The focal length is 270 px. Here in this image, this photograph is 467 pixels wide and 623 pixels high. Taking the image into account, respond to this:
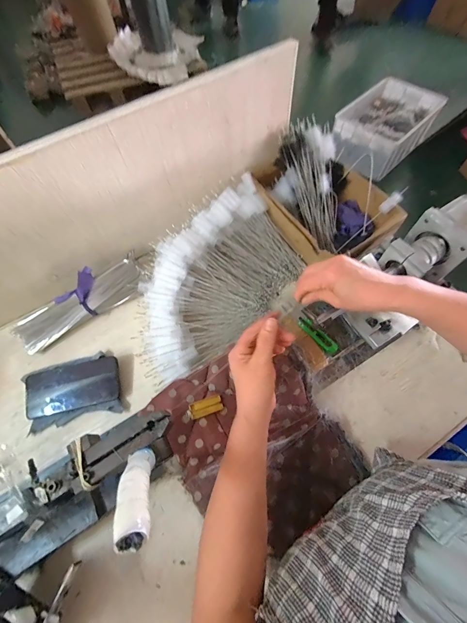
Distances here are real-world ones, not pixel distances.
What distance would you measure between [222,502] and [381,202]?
23.14 inches

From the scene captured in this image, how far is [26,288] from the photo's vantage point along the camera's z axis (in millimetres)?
514

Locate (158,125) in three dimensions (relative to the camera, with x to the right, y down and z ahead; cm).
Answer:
(-11.8, -29.2, 42.3)

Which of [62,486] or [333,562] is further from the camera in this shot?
[62,486]

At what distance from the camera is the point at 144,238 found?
1.876 ft

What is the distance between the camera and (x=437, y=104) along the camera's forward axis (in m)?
1.73

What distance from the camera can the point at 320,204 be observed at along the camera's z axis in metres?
0.56

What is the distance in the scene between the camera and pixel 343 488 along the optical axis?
401 millimetres

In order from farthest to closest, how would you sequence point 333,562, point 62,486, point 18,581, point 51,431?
point 51,431, point 18,581, point 62,486, point 333,562

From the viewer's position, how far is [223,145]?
0.52 m

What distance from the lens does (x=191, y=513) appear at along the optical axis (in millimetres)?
408

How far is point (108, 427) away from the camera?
1.514 feet

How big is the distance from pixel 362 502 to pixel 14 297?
63.3 cm

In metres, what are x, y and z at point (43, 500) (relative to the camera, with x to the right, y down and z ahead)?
(-0.201, 0.200, 0.285)

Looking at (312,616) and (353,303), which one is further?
(353,303)

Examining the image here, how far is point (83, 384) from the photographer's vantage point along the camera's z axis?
47.6 cm

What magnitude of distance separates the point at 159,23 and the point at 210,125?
7.658 ft

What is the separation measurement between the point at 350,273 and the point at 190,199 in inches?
15.10

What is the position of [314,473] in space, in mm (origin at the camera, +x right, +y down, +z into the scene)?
(125, 249, 414)

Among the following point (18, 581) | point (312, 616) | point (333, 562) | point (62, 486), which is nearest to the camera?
point (312, 616)

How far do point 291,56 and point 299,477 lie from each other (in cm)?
69.2

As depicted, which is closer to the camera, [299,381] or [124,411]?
[299,381]

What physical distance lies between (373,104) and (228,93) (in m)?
1.93
